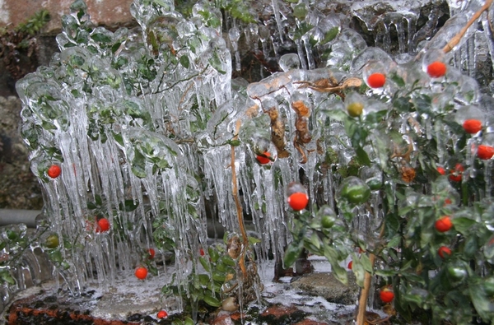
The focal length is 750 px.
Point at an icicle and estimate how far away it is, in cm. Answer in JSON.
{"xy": [235, 45], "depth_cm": 86.8}
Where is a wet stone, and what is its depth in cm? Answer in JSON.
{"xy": [328, 287], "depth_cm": 72.5}
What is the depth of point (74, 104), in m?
0.735
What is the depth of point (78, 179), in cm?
76.7
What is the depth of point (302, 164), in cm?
69.5
